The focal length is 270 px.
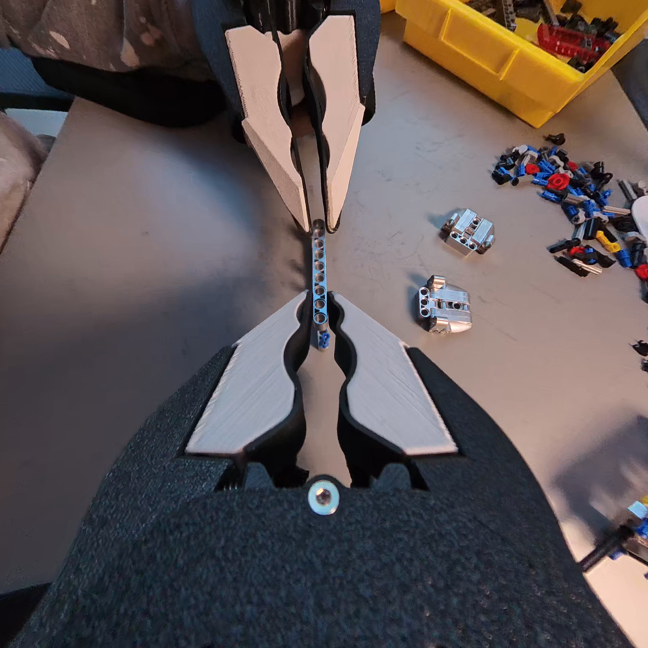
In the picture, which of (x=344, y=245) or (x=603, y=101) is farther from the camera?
(x=603, y=101)

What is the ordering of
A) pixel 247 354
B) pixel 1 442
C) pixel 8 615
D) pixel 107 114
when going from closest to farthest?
pixel 247 354 < pixel 8 615 < pixel 1 442 < pixel 107 114

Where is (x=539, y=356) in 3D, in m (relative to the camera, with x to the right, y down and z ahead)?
(0.154, 0.023, 0.194)

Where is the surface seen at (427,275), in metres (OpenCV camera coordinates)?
(0.080, -0.038, 0.211)

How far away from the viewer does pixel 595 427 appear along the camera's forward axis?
0.179 metres

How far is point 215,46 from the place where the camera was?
0.135m

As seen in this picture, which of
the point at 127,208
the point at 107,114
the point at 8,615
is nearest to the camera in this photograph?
the point at 8,615

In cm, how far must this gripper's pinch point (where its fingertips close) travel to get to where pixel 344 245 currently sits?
7.9

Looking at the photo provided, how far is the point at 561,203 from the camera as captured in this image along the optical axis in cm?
24.6

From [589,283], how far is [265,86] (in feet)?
0.893

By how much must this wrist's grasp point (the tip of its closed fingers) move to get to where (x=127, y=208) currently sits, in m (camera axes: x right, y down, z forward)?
(-0.152, -0.075, 0.057)

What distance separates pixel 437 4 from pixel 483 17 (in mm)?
46

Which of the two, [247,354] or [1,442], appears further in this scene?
[1,442]

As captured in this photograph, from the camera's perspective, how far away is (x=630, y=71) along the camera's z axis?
33.5 centimetres

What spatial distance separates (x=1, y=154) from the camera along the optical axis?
207 mm

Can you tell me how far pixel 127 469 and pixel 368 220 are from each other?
0.217 meters

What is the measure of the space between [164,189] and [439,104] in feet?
0.933

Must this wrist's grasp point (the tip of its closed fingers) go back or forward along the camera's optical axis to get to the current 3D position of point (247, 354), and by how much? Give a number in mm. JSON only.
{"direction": "back", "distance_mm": 59}

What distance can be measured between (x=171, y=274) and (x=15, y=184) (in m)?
0.143

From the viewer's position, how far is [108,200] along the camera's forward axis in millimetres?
210

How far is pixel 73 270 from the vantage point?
0.616 feet

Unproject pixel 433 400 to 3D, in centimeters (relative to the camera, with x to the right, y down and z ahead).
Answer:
(3.1, 2.2, 7.7)

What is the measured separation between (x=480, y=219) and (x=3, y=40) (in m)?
0.439

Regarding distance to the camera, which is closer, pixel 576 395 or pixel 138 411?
pixel 138 411

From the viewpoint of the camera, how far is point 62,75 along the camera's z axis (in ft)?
0.780

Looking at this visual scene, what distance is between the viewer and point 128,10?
196mm

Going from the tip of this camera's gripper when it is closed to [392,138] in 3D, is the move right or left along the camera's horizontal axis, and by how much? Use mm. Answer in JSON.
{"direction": "right", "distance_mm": 66}
